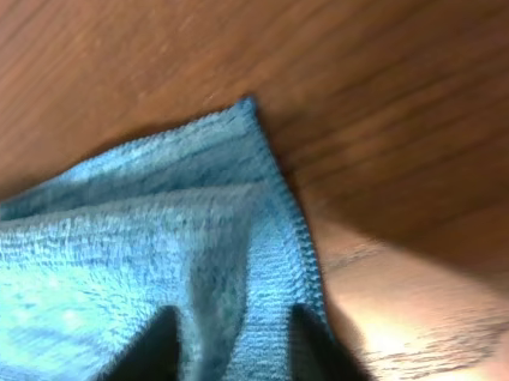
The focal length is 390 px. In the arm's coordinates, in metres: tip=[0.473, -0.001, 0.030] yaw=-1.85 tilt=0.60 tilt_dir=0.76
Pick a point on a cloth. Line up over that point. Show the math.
Cloth: at (4, 309)
Where the gripper would land: (282, 288)
Error right in the picture: about -0.129 m
Error up in the picture: about -0.031 m
Picture right, in the arm's axes = (cos(yaw), sin(yaw)) = (cos(-1.85), sin(-1.85)) = (-0.276, -0.961)
Picture up, in the arm's axes = (-sin(yaw), cos(yaw)) = (0.961, -0.276)
Move = error right * picture right + error up * picture up = -0.129 * (-0.276, -0.961) + (-0.031) * (0.961, -0.276) = (0.006, 0.133) m
Goal = tip + move = (0.473, -0.001) + (0.006, 0.133) = (0.479, 0.132) m
Length of the move = sqrt(0.006^2 + 0.133^2) = 0.133 m
Lined up before the move (within 0.02 m)? 0.133 >= 0.02, so no
